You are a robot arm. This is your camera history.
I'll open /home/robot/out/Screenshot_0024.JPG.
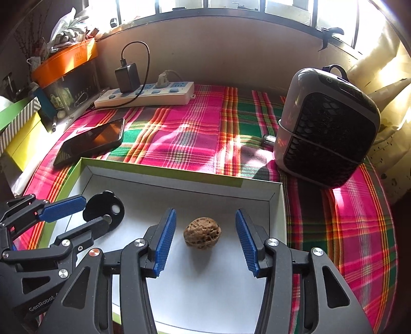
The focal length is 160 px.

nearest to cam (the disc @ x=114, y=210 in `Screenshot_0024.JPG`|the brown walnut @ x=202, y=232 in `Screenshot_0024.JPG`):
brown walnut
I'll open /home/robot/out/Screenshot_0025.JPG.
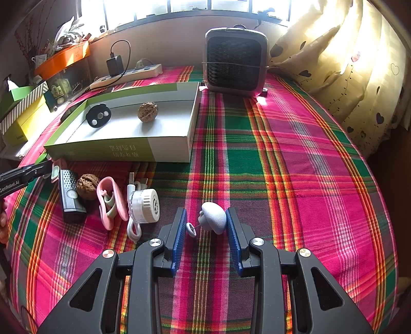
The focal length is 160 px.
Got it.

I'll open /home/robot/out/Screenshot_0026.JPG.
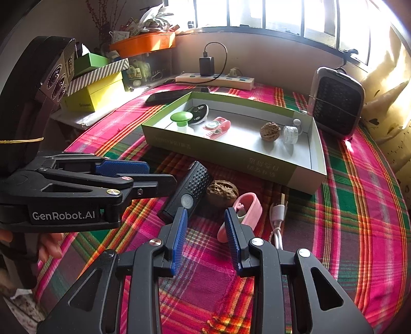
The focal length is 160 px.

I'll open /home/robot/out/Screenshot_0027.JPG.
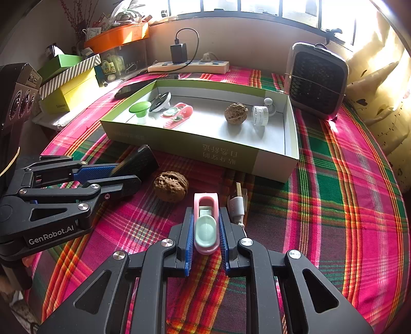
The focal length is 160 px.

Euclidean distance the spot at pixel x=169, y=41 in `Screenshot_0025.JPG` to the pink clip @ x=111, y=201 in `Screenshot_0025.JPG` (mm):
569
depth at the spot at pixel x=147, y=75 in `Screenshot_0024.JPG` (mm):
401
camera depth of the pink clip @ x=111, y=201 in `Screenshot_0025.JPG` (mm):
123
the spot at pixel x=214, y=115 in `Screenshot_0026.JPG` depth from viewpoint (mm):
281
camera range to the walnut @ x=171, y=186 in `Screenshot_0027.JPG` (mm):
121
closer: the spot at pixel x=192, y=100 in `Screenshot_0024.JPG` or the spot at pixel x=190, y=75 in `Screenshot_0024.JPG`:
spot at pixel x=192, y=100 in `Screenshot_0024.JPG`
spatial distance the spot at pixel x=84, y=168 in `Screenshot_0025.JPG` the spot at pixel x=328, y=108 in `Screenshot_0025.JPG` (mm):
756
